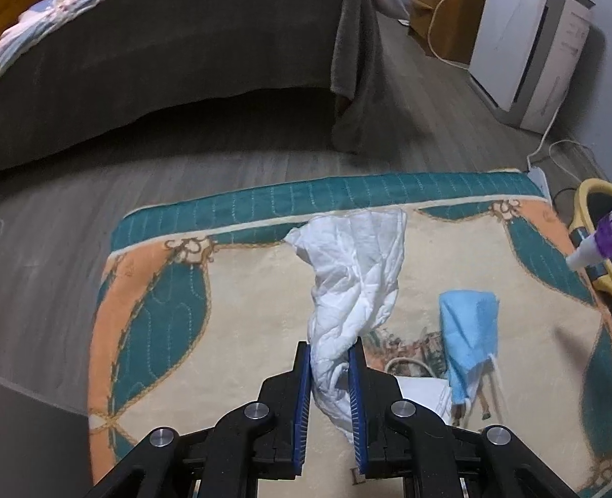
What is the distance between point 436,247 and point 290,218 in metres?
0.138

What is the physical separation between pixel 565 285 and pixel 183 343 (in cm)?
35.9

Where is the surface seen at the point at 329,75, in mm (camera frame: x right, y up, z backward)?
(43, 384, -612)

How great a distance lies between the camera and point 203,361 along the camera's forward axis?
216mm

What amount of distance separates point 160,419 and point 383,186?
29.0 cm

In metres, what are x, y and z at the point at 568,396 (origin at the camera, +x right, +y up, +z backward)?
(0.221, -0.121, -0.171)

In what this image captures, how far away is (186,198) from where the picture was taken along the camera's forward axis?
65.5 cm

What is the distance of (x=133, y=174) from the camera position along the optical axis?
0.723 meters

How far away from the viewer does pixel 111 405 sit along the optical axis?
0.189 metres

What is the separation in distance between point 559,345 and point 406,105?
890 mm

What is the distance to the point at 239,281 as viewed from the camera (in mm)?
256

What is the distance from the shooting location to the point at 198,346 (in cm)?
22.4

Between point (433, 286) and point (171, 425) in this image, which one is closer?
point (171, 425)

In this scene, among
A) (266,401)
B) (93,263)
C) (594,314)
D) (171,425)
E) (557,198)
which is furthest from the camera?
(557,198)

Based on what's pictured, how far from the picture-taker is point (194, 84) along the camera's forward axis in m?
0.644

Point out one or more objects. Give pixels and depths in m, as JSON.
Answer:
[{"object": "rug", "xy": [250, 324], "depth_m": 0.235}, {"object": "white tissue", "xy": [356, 279], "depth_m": 0.120}]

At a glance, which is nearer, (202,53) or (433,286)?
(433,286)

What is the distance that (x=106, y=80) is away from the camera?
60.7 cm
